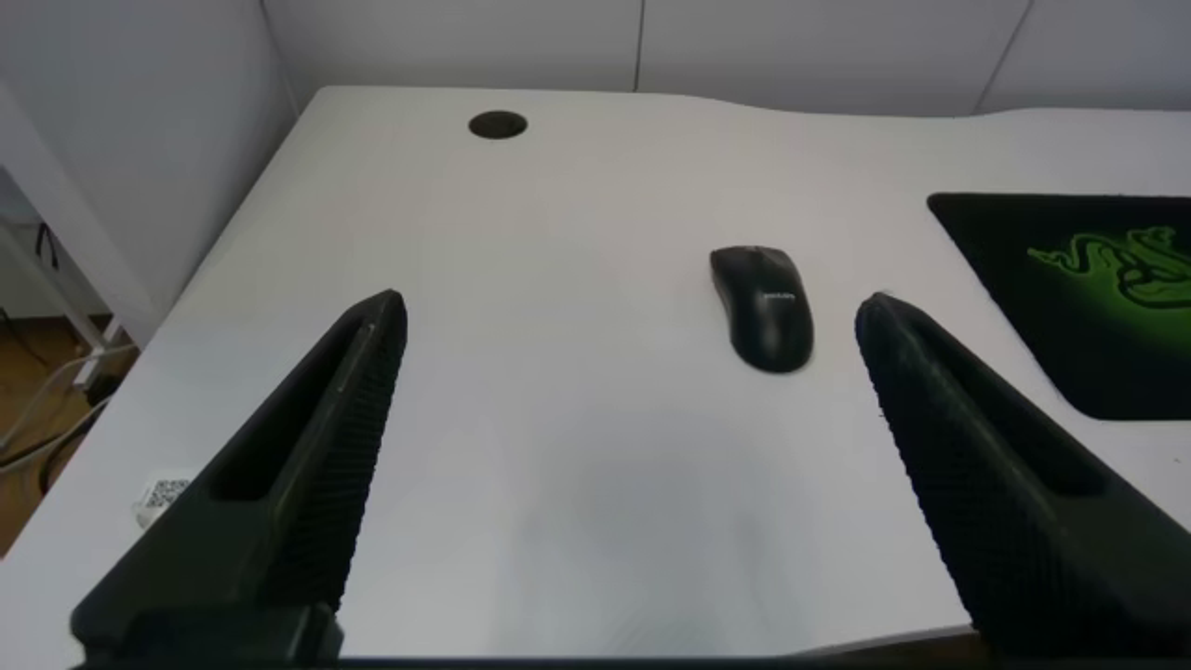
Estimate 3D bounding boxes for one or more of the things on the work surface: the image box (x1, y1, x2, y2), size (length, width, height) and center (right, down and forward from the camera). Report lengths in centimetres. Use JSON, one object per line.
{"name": "black computer mouse", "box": [711, 246, 813, 372], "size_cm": [9.3, 4.8, 3.4], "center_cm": [11.3, -1.9, 41.2]}

